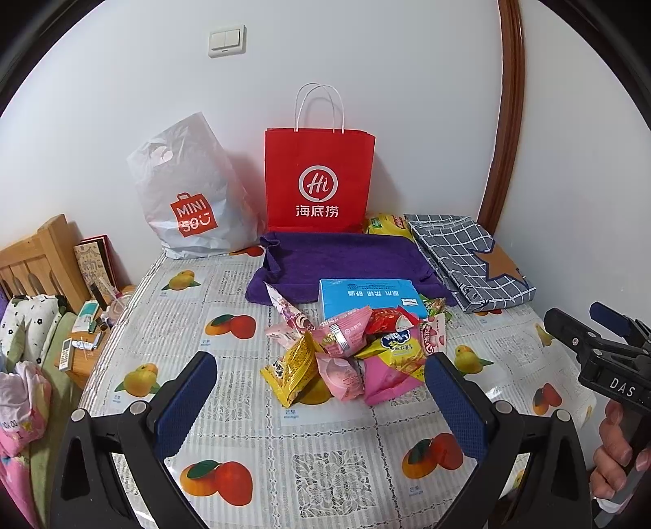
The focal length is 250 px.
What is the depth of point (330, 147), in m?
0.459
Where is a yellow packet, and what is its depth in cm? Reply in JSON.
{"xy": [292, 372], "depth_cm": 27.6}
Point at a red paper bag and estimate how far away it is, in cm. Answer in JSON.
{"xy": [317, 171], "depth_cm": 49.3}
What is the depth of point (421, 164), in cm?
60.5
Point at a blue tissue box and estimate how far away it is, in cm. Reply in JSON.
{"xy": [340, 296], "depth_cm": 35.7}
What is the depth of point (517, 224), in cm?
58.3
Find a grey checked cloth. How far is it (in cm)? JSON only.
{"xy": [446, 239], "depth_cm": 60.0}
